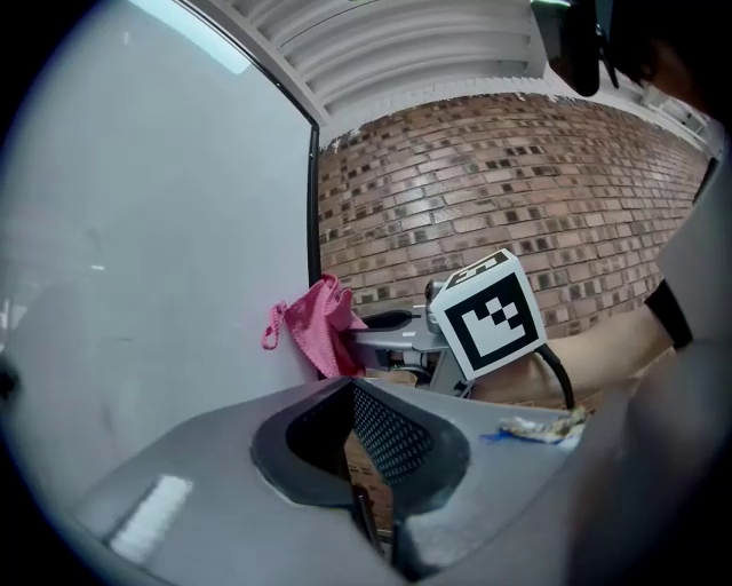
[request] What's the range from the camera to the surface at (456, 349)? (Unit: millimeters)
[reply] 102
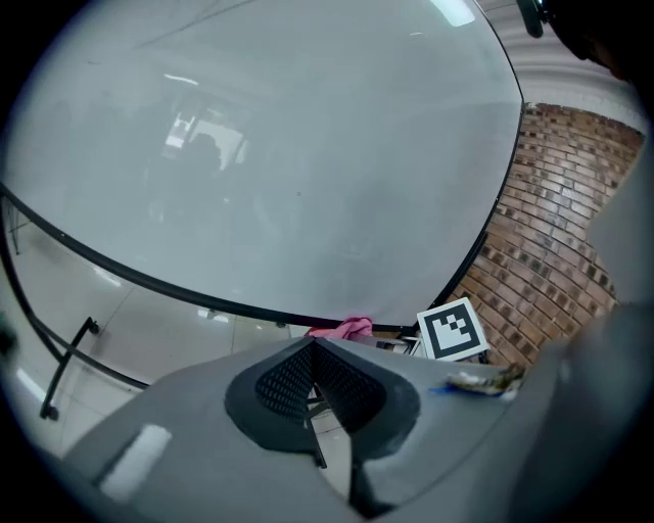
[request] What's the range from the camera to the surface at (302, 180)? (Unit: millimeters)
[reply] 169
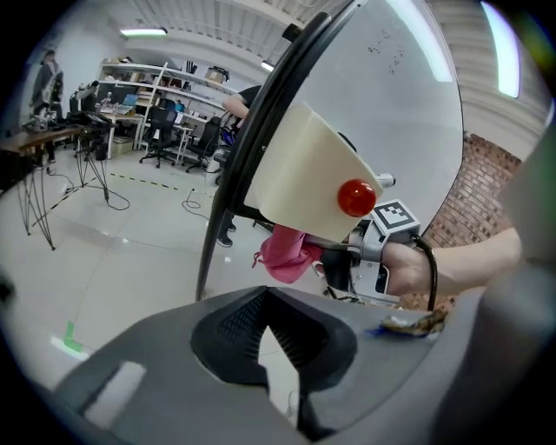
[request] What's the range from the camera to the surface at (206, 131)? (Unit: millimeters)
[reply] 2006
